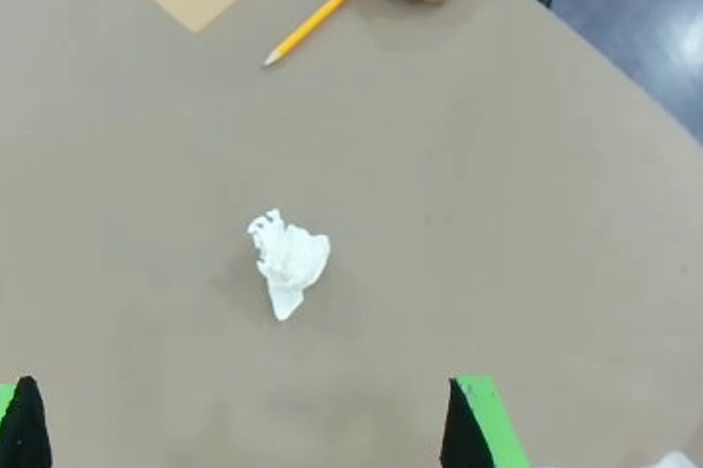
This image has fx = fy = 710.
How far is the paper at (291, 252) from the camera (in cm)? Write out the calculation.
True span ~ 5.4 cm
Endpoints: (276, 210), (306, 289)
Span in pixels = sqrt((306 - 276)**2 + (289 - 210)**2) = 85 px
Distance = focal length * true span / span in pixels = 710 * 5.4 / 85 = 45.1 cm
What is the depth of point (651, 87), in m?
1.461
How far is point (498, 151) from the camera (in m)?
0.496
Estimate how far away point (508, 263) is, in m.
0.467
